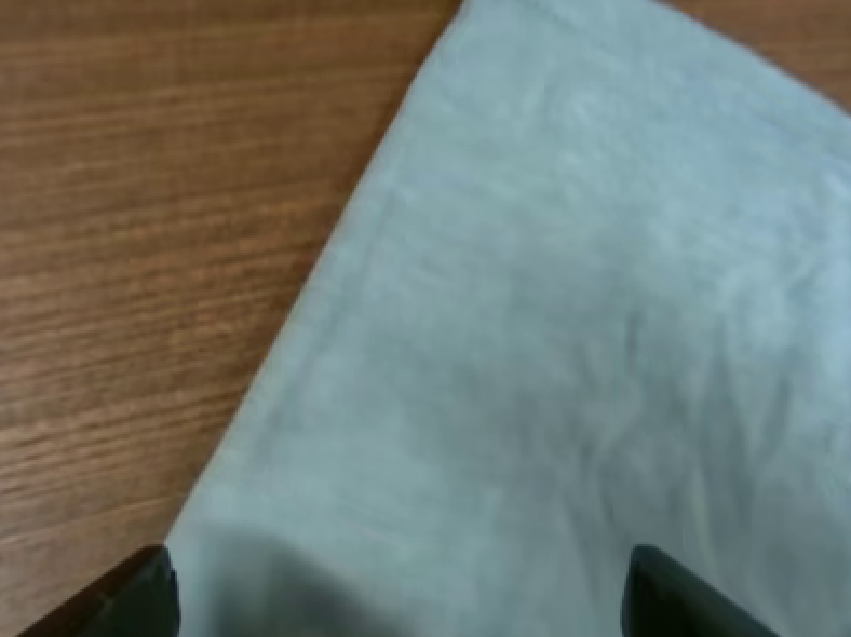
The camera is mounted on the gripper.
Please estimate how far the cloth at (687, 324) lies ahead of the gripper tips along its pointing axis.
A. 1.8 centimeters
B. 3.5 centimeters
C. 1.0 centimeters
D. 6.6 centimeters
D
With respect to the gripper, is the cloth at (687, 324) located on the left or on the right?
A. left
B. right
B
